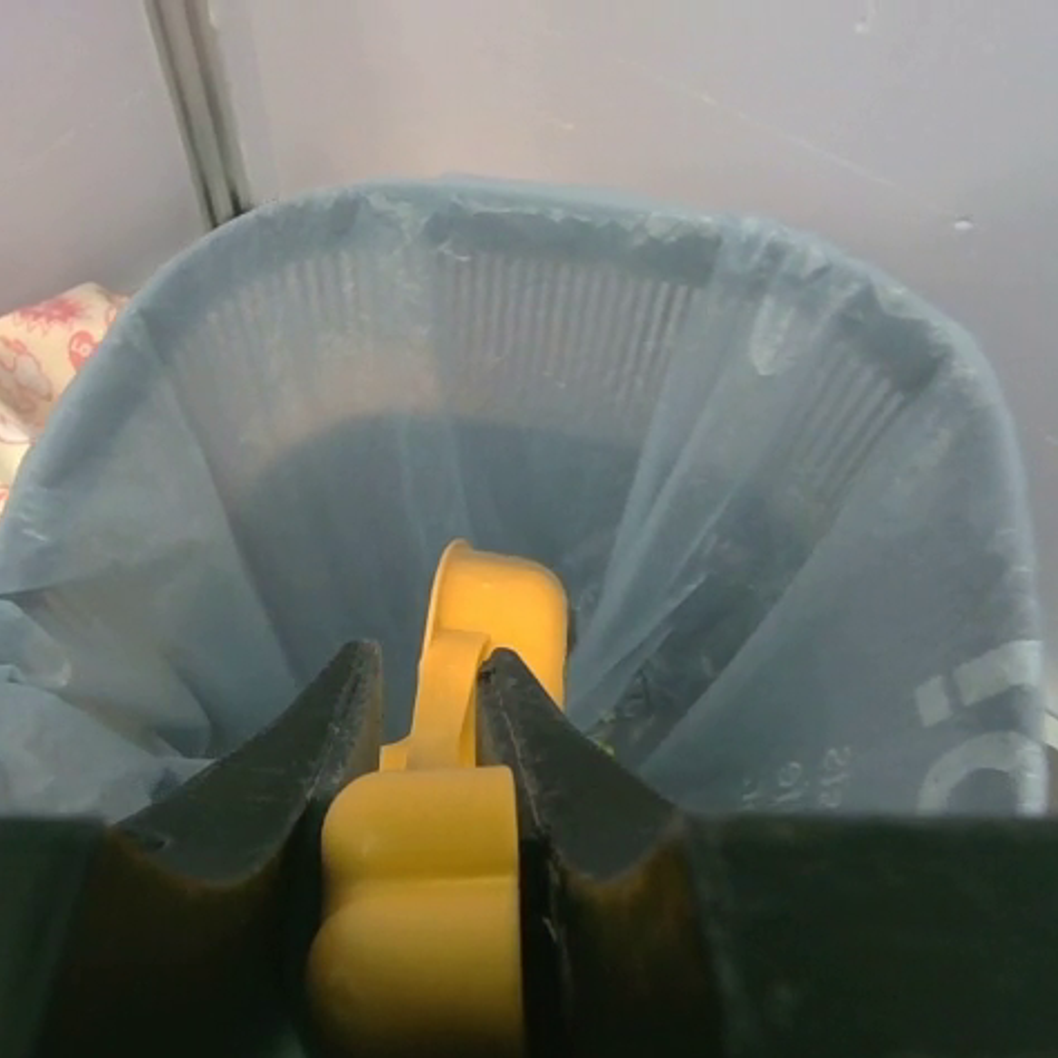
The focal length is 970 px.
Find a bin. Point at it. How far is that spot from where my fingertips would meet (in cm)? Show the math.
Where the fingertips would meet: at (423, 665), depth ≈ 14.9 cm
Bin: at (603, 385), depth ≈ 31.9 cm
Forward = object depth − fingertip depth = 31.9 − 14.9 = 17.0 cm
Right of the fingertips ≈ 5.6 cm
Down from the fingertips ≈ -7.2 cm
Distance = √(forward² + right² + down²) = √(17.0² + 5.6² + (-7.2)²) = 19.3 cm
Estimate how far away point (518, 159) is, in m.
0.528
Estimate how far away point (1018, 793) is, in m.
0.205
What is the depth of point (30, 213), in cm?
63.3
